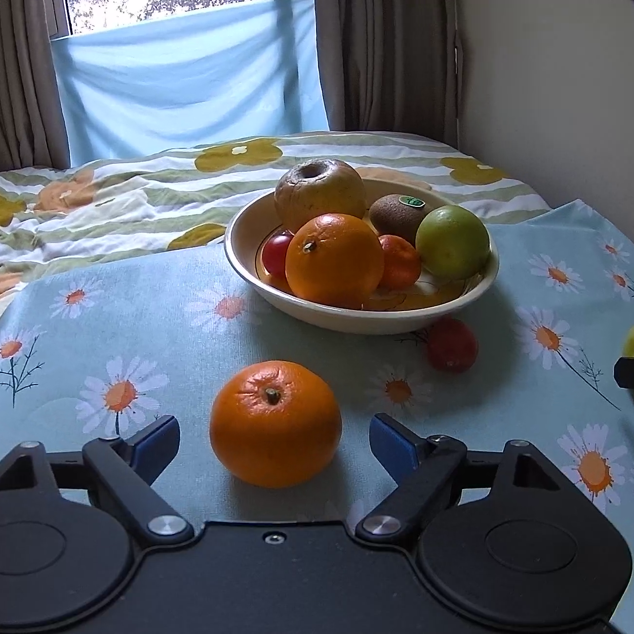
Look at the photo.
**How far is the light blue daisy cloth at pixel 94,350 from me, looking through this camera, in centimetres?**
23.4 centimetres

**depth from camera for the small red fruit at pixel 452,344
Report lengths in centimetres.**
18.6 centimetres

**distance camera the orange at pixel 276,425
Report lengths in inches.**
5.4 inches

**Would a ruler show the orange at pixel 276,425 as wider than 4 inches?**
no

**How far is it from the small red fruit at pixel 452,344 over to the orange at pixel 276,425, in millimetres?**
114 millimetres

